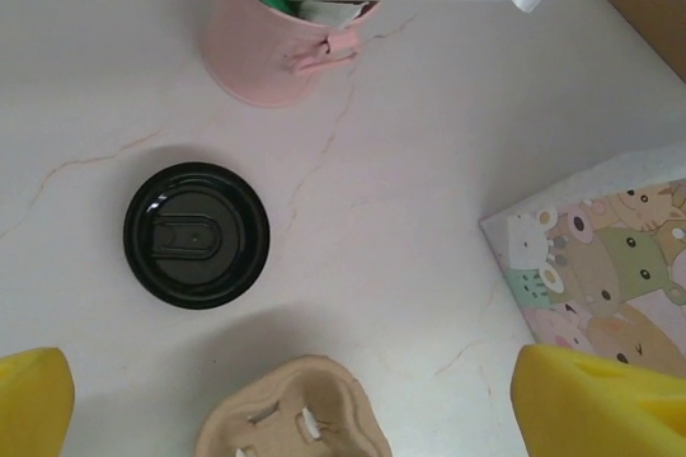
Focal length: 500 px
Cropping slivers off the image's upper edge, which object is lost sooner, the black lid or the pink cup? The pink cup.
To drag the black lid away from the centre of the photo, which way should it be pulled, right or left? Left.
Is the black lid more or less of a hazard to an arm working on the right side of the view than to one on the left? Less.
Compared with the black lid, does the pink cup have more room between it and the photo's bottom edge? Yes.
